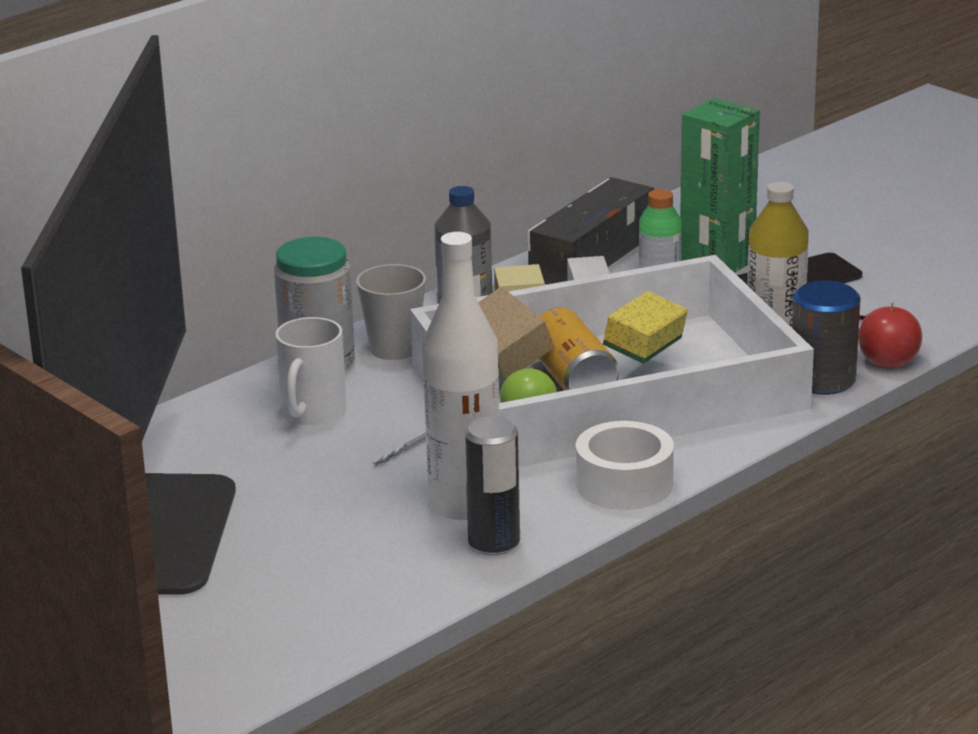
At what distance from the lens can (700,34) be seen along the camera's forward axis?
11.293ft

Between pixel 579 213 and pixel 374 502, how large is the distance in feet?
2.04

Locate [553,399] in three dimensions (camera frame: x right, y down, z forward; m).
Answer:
(0.068, 0.034, 2.505)

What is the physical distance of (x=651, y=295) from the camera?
269.0cm

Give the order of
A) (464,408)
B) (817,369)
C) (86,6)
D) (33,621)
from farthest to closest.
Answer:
(86,6)
(817,369)
(464,408)
(33,621)

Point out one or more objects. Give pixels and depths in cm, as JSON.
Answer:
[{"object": "can", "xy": [829, 332], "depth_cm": 261.3}]

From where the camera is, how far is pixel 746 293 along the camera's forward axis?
271.7 cm

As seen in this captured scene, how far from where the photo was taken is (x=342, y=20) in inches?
116.68

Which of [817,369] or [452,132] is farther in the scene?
[452,132]

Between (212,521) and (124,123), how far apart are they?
418mm

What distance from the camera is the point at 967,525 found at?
3571mm

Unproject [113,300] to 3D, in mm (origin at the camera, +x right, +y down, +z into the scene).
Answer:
(-360, -64, 2275)

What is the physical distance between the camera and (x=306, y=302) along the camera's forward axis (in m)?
2.67

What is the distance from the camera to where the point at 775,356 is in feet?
8.46

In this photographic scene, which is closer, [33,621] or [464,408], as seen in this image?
[33,621]

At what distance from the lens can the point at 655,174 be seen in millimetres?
3479

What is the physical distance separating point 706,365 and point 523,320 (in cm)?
21.4

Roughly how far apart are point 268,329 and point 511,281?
378 mm
